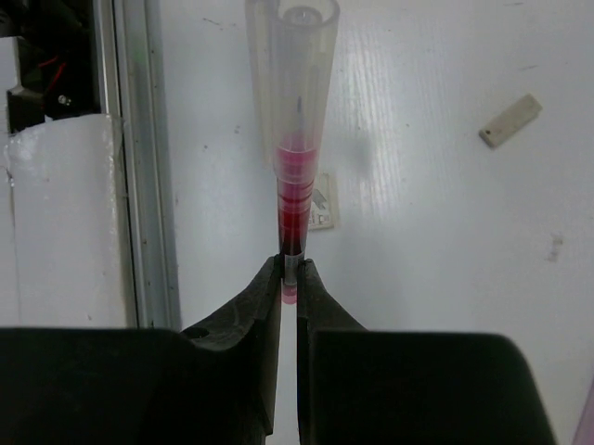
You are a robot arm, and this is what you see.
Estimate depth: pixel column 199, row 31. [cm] 41.0 centimetres.
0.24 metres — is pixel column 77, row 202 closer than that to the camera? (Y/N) N.
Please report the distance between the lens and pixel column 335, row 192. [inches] 14.8 inches.
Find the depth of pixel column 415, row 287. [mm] 360 millimetres.
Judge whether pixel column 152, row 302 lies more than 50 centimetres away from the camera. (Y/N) N.
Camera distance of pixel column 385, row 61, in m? 0.371 metres.
